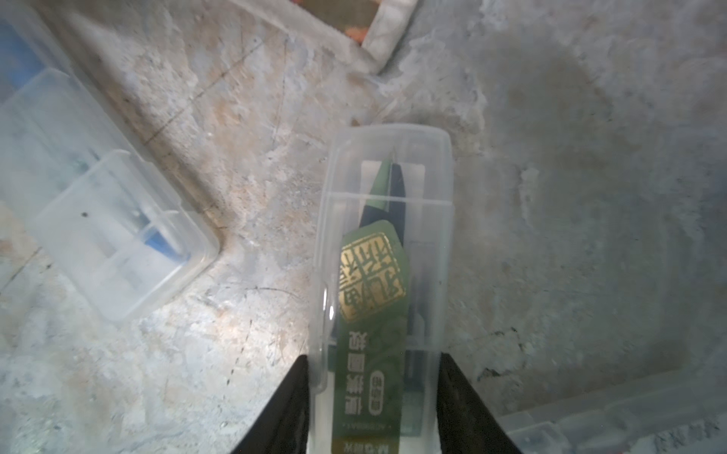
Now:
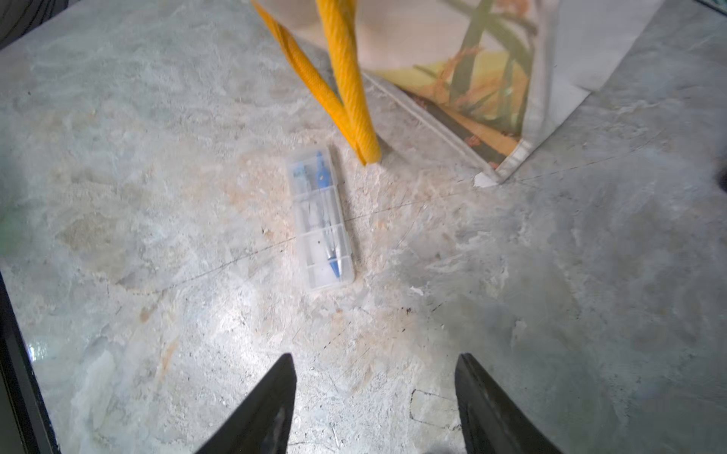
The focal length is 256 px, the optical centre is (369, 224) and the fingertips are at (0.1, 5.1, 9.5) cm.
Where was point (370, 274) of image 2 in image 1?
[247, 221]
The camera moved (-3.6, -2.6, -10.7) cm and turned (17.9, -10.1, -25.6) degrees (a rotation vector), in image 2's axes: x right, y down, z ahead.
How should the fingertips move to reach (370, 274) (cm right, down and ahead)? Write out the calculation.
Match in image 1: (247, 221)
Lens distortion: small
With the camera's turn undone = (247, 221) rotated by (-17.9, 10.1, 25.6) degrees = (291, 257)
Shift in x = 291 - 370 = -79 px
Pixels from centre = 291 - 369 = -78 px
Depth = (focal length × move right - pixels from centre × move ahead) / shift = (256 × (-3.6) - (-78) × (-10.7)) / (-79) = (-921.6 - 834.6) / (-79) = -1756.2 / (-79) = 22.2 cm
Right of the camera ≈ 0.1 cm
Down from the camera ≈ 4.1 cm
From the fingertips = (right, down, depth) - fingertips = (0.1, 4.1, 22.2) - (0.1, 5.1, 9.5) = (0.0, -1.0, 12.7) cm
Between the fingers? no
